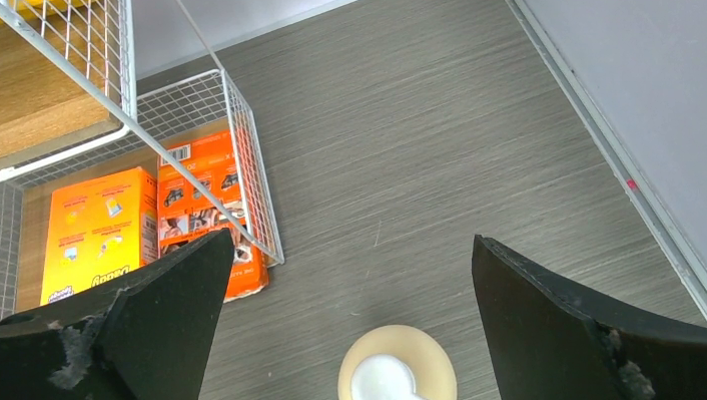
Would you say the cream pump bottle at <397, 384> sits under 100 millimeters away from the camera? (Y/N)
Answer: N
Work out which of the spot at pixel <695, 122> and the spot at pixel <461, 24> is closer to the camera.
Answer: The spot at pixel <695, 122>
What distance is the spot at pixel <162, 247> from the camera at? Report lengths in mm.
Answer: Approx. 430 millimeters
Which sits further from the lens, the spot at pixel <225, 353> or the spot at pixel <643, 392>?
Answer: The spot at pixel <225, 353>
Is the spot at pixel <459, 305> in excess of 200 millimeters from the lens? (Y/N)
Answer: Y
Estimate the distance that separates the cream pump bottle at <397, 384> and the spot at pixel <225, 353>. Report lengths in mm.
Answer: Approx. 261 millimeters
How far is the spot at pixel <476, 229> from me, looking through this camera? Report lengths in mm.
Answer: Approx. 419 millimeters
